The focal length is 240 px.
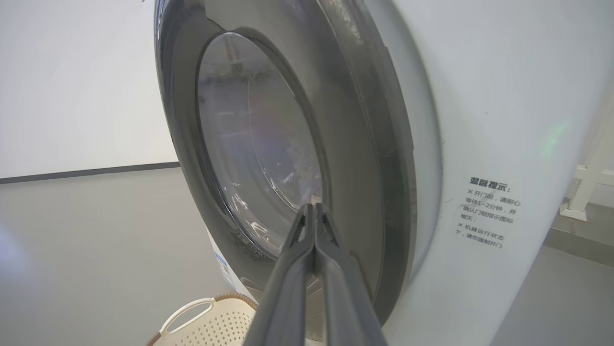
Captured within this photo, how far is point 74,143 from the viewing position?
126.0 centimetres

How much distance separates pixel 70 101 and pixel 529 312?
6.636ft

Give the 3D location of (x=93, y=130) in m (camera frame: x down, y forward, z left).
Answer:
(-0.218, 1.295, 1.198)

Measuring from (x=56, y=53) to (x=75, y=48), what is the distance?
8.4 centimetres

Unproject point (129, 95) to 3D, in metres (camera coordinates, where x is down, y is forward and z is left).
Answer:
(-0.413, 1.303, 0.992)

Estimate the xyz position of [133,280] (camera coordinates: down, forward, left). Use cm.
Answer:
(32.8, 68.7, 51.4)

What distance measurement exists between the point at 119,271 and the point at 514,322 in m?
1.08

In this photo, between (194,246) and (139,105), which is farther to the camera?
(139,105)

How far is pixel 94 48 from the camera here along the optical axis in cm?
117.4

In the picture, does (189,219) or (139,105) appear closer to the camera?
(189,219)

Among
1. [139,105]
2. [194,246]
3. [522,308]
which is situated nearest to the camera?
[522,308]

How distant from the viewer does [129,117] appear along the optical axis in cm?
134.0

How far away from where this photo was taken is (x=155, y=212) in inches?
40.67

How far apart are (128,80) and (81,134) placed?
1.304 feet

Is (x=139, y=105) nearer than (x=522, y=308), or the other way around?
(x=522, y=308)

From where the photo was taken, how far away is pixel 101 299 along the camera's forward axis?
62.1cm

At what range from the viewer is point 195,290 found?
25.23 inches

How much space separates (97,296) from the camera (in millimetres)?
626

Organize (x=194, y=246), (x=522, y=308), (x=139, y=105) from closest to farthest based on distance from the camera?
(x=522, y=308)
(x=194, y=246)
(x=139, y=105)

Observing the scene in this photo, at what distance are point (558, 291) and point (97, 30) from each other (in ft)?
6.78

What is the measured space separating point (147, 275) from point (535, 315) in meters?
1.03

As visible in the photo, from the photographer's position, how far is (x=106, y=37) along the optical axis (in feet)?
3.85

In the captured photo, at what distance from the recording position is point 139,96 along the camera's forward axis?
1.31 meters
